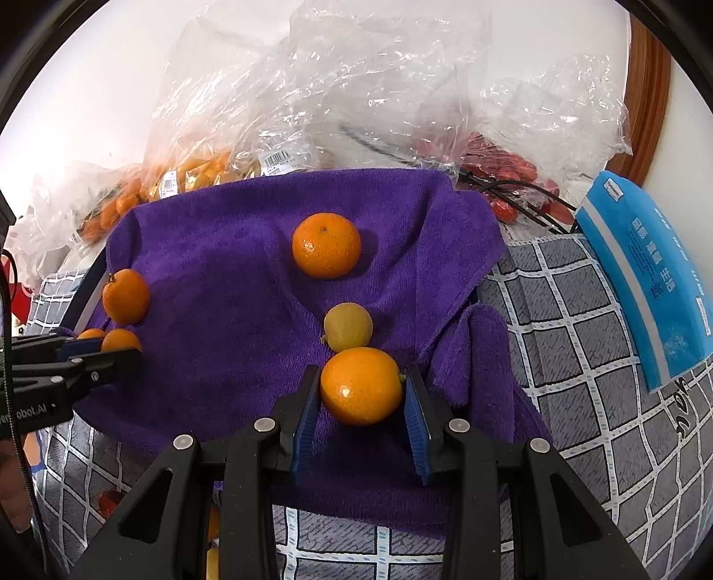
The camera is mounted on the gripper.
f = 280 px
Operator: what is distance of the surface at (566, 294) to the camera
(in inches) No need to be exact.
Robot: 6 in
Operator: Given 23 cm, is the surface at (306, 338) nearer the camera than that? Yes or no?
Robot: Yes
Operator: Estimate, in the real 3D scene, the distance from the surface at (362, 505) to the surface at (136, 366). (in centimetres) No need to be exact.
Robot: 15 cm
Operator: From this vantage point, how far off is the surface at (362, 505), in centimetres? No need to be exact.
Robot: 7 cm
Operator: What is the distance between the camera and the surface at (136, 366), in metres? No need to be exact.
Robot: 0.12 m
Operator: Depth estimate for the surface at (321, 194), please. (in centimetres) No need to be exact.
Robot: 19 cm
